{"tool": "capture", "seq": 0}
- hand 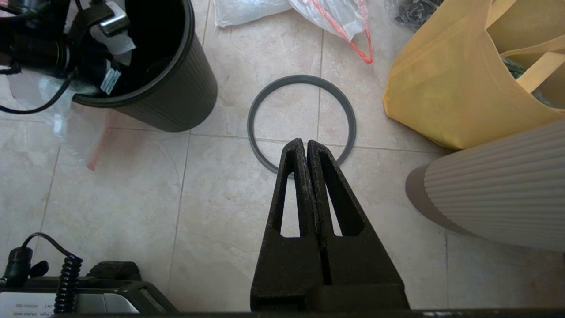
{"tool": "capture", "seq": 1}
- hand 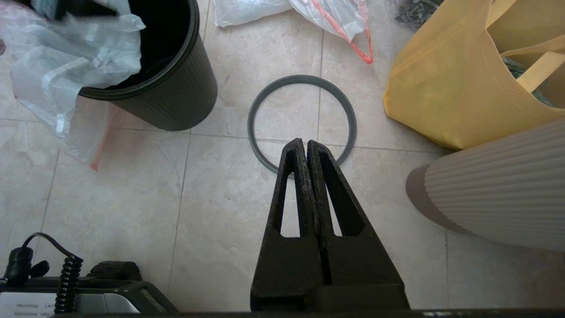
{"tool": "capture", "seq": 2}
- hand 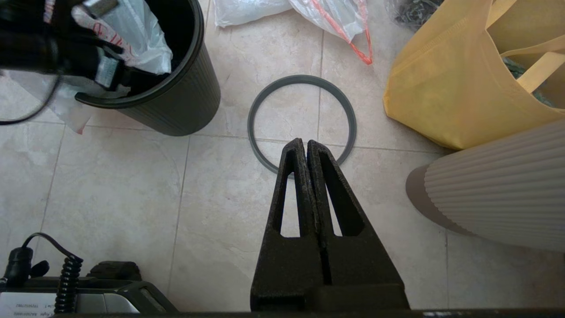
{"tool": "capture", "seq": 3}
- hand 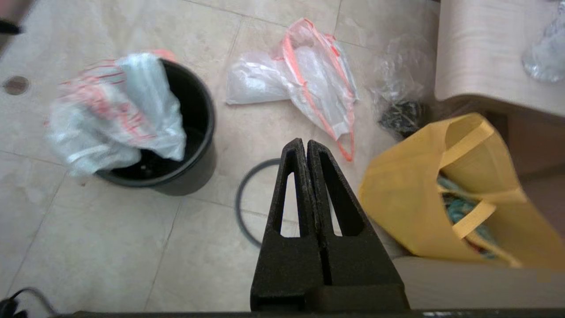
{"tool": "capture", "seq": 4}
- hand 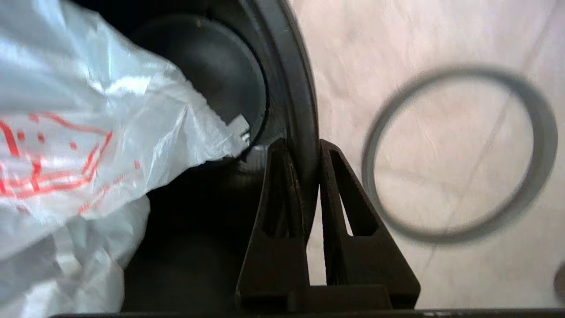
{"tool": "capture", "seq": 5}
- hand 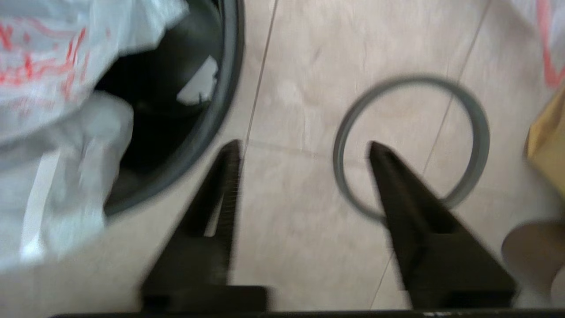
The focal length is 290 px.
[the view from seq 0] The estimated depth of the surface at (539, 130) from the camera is 34.9 cm.
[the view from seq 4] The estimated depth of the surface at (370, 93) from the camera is 35.7 cm.
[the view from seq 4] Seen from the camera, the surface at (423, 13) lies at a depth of 32.6 cm.
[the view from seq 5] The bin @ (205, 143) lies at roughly 19.2 cm from the camera.
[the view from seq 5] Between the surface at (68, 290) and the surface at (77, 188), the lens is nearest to the surface at (77, 188).
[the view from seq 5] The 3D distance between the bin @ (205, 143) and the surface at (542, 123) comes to 54.1 cm.
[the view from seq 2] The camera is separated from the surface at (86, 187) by 64.8 cm.
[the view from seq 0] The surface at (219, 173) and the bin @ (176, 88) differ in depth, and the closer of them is the bin @ (176, 88).
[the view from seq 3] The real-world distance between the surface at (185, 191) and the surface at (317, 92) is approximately 42.3 cm.
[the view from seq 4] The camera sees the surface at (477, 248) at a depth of 43.7 cm.
